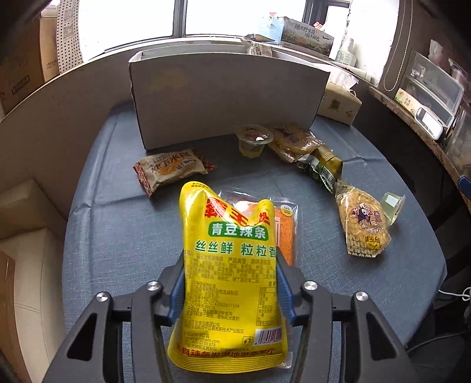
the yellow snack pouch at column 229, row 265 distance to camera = 3.6 inches
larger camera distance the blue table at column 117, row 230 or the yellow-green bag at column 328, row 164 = the yellow-green bag
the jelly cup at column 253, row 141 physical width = 1.7 inches
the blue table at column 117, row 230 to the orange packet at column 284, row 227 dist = 6.0 inches
